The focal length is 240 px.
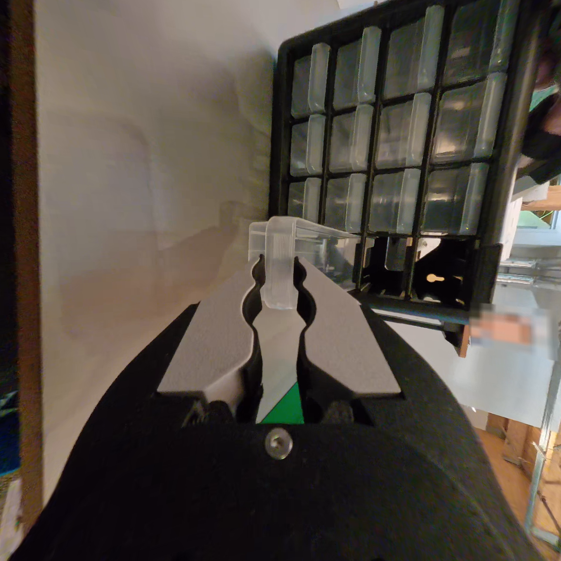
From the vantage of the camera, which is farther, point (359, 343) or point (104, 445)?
point (359, 343)

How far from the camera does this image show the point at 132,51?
0.13 metres

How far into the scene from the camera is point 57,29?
10.6 cm

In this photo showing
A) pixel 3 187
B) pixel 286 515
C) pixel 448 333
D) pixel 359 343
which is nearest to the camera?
pixel 286 515

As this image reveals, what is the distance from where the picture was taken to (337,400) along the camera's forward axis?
0.07 metres

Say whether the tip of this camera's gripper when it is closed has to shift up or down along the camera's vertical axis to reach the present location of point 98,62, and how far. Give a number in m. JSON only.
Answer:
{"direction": "up", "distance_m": 0.097}

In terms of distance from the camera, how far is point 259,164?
251 mm

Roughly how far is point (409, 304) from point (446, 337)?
191.5 cm

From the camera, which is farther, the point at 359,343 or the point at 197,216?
the point at 197,216

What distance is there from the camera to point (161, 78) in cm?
15.0

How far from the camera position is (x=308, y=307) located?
0.10 metres

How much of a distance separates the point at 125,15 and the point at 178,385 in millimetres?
193

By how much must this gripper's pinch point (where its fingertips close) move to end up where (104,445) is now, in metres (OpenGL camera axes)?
(-0.039, -0.051, 0.100)

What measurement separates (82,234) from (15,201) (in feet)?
0.09

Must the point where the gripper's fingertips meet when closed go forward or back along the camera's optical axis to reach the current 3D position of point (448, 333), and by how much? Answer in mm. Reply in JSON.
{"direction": "forward", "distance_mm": 1569}

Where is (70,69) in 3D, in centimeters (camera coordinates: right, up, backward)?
(-10.0, 10.0, -11.2)

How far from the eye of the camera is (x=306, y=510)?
0.04 m

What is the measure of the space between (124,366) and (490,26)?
0.35m

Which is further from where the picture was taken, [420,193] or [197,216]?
[420,193]

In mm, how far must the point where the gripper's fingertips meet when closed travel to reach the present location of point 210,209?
89

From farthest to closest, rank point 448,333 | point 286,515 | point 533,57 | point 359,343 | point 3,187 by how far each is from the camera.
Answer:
point 448,333
point 533,57
point 3,187
point 359,343
point 286,515

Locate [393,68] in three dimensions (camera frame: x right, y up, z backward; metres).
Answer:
(0.100, 0.188, -0.209)

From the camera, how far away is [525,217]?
325.4 cm

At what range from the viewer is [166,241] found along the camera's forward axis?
6.57 inches

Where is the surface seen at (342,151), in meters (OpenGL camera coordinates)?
(0.062, 0.131, -0.239)

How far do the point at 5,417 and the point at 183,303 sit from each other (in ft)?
0.34

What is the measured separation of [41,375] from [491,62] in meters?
0.35
